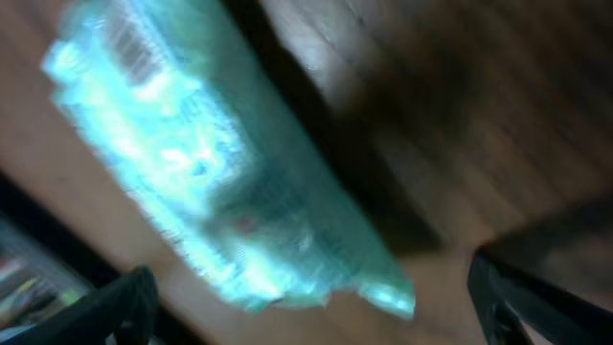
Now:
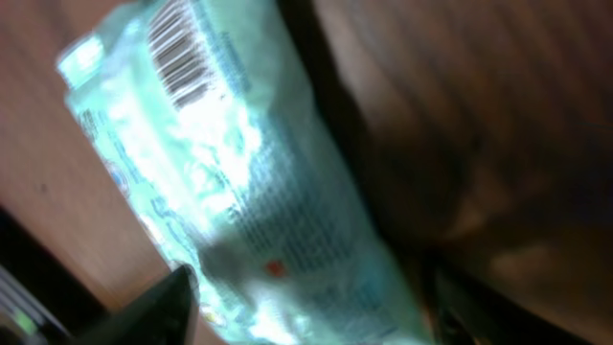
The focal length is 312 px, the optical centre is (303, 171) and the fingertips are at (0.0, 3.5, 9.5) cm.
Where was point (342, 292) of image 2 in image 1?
[302, 238]
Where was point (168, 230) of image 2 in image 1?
[158, 202]
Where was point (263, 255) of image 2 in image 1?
[233, 212]
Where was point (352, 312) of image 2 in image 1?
[319, 258]
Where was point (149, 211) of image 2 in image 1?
[139, 186]
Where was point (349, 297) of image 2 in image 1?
[313, 243]
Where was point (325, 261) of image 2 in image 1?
[284, 210]
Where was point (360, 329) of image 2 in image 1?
[328, 272]
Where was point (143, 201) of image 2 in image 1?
[133, 178]
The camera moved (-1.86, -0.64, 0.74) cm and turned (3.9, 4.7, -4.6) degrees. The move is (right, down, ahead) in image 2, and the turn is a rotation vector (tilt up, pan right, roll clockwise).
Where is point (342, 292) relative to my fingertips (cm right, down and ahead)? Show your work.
Same point in image 1: (302, 238)
Lens distortion: small
With the camera's turn undone = (302, 238) rotated by (-3.9, -4.7, 4.6) degrees = (270, 260)
Disparity in x = 270 - 342 = -72 px
Pixels from centre = 270 - 303 = -33 px
Depth = (focal length * move right - pixels from centre * move ahead) / disparity = (312 * (-1.86) - (-33) * 0.74) / (-72) = (-580.32 - (-24.42)) / (-72) = -555.9 / (-72) = 7.7 cm
Right of the camera = (x - centre x) * depth / focal length = (342 - 303) * 7.7 / 312 = 1.0 cm
Down from the camera = (y - centre y) * depth / focal length = (292 - 171) * 7.7 / 312 = 3.0 cm
From the fingertips = (right, down, depth) - fingertips = (1.0, 3.0, 7.7) - (0.0, 3.5, 9.5) = (1.0, -0.5, -1.8) cm
Between the fingers? maybe
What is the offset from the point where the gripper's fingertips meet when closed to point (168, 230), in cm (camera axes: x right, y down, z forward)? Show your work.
Same point in image 1: (158, 202)
Lens distortion: small
With the camera's turn undone = (158, 202) rotated by (-3.9, -4.7, 4.6) degrees = (121, 212)
Disparity in x = 121 - 168 = -47 px
Pixels from centre = 121 - 303 = -182 px
Depth = (focal length * move right - pixels from centre * move ahead) / disparity = (312 * (-1.86) - (-182) * 0.74) / (-47) = (-580.32 - (-134.68)) / (-47) = -445.64 / (-47) = 9.5 cm
Right of the camera = (x - centre x) * depth / focal length = (168 - 303) * 9.5 / 312 = -4.1 cm
Down from the camera = (y - centre y) * depth / focal length = (230 - 171) * 9.5 / 312 = 1.8 cm
From the fingertips = (right, down, depth) - fingertips = (-4.1, 1.8, 9.5) - (0.0, 3.5, 9.5) = (-4.1, -1.7, 0.0) cm
Between the fingers? maybe
